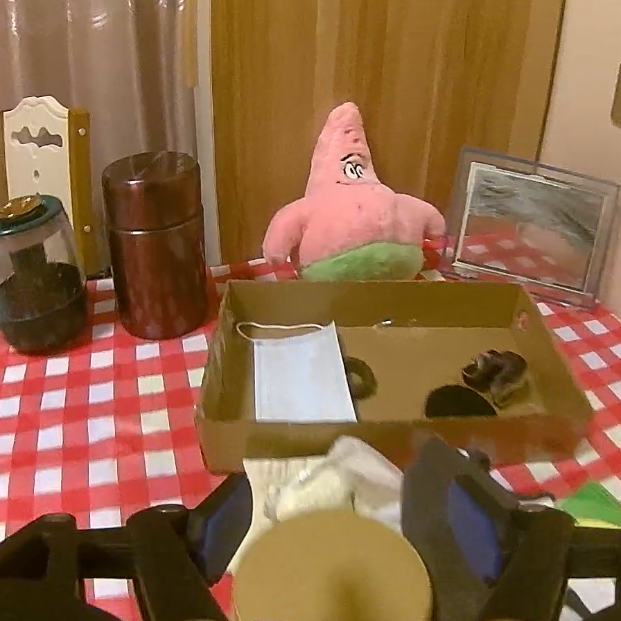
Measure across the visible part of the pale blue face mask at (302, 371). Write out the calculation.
Actual size ≈ 9.5 cm
Edge pixels: (252, 379), (345, 365)
Size in the image = √((345 - 252)² + (379 - 365)²) = 94 px
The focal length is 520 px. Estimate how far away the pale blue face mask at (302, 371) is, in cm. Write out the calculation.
Depth = focal length · actual size / size in the image = 520 · 9.5 / 94 = 52.6 cm
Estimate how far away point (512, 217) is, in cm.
63.6
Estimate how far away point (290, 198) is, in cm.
67.5
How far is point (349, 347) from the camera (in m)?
0.563
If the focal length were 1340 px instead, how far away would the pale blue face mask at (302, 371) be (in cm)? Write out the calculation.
Depth = focal length · actual size / size in the image = 1340 · 9.5 / 94 = 135.4 cm
